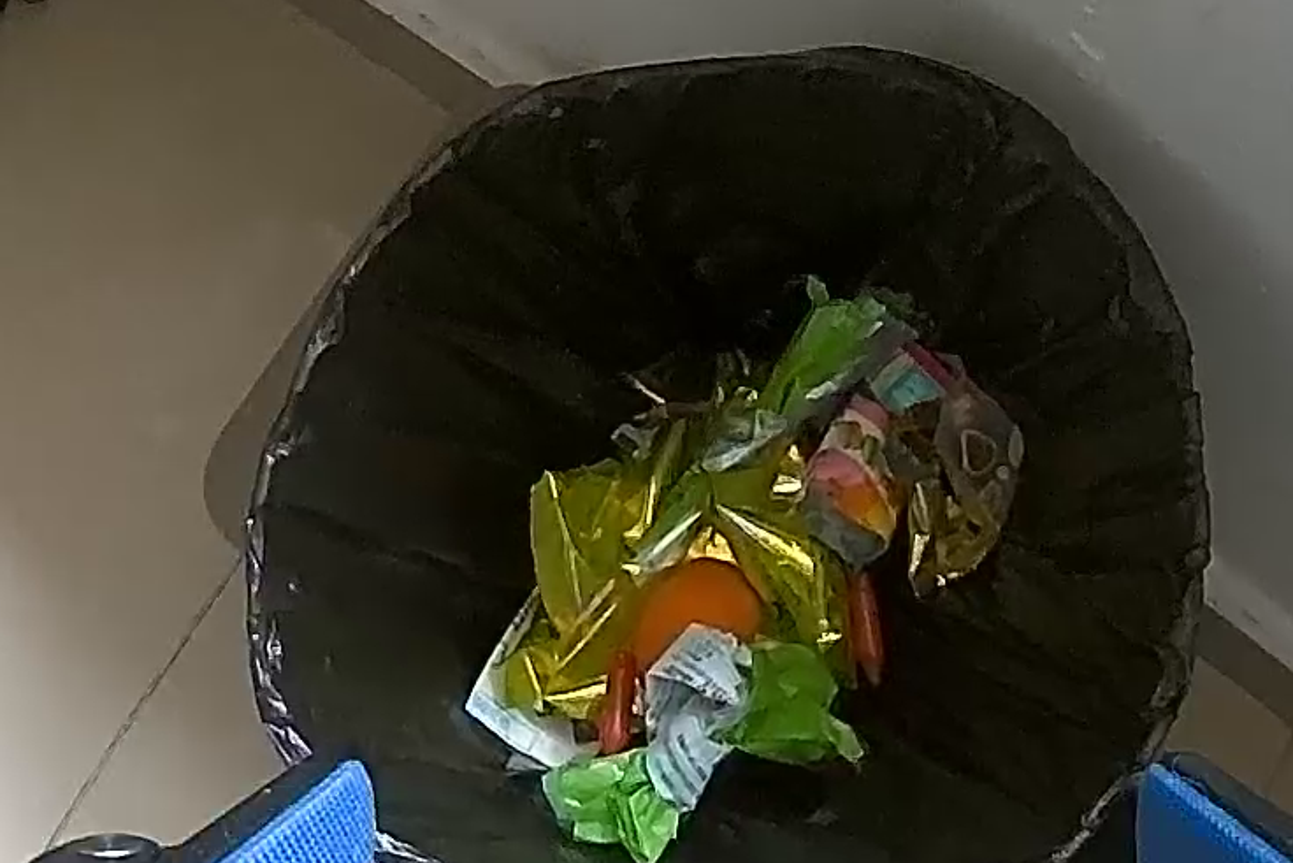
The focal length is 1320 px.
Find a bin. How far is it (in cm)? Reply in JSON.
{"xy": [494, 333], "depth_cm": 43.6}
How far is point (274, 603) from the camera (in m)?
0.367
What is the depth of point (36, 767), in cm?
69.6
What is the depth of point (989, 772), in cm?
44.1
